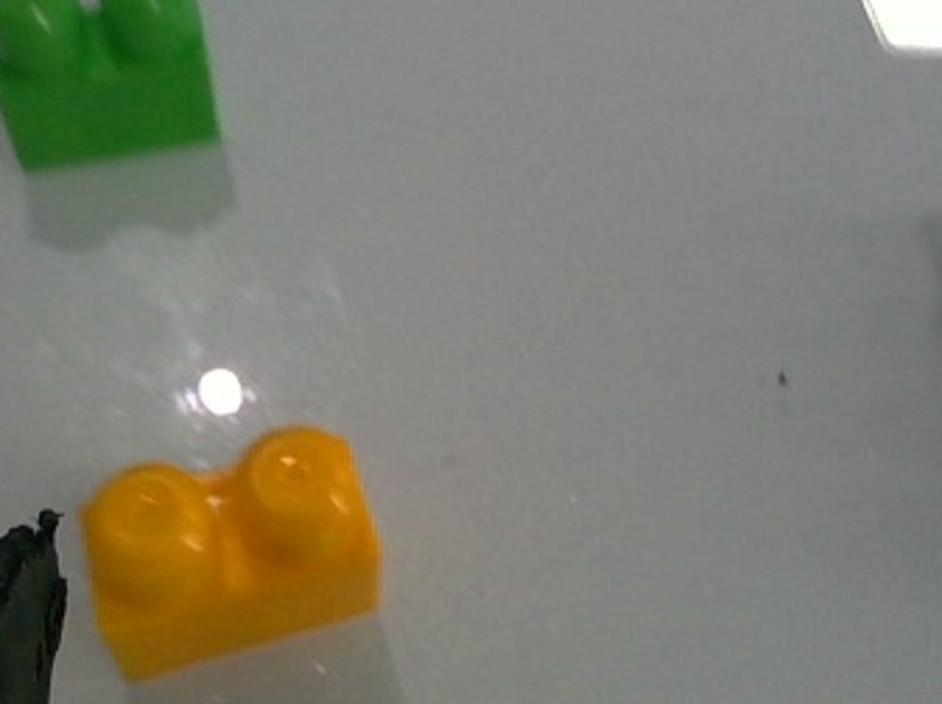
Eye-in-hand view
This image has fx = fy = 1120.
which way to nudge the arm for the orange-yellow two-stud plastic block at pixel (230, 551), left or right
Left.

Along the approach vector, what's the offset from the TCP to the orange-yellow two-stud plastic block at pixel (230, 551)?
99 mm.

